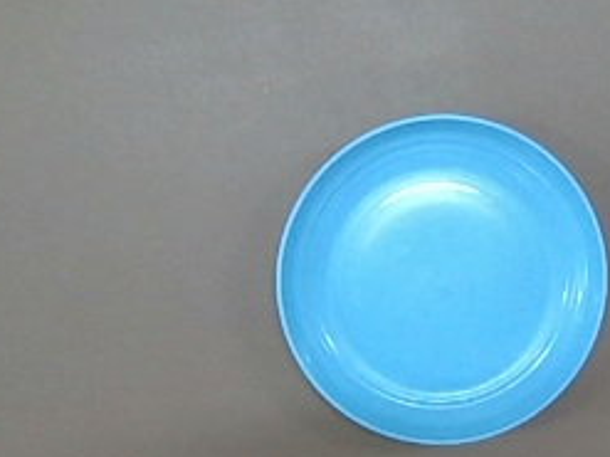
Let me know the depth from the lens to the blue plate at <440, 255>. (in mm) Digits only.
587
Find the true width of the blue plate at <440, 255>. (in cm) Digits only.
19.7
